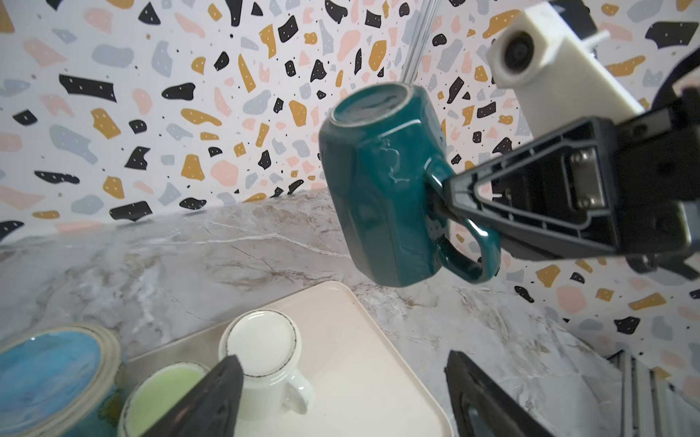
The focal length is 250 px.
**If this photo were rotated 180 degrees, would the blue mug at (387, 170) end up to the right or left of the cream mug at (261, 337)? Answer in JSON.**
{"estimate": "left"}

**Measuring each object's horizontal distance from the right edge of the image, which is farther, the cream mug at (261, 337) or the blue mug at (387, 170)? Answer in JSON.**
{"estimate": "the cream mug"}

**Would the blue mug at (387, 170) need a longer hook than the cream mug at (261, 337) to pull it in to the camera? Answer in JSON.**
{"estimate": "no"}

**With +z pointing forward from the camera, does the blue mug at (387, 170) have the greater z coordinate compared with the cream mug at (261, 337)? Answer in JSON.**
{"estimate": "no"}

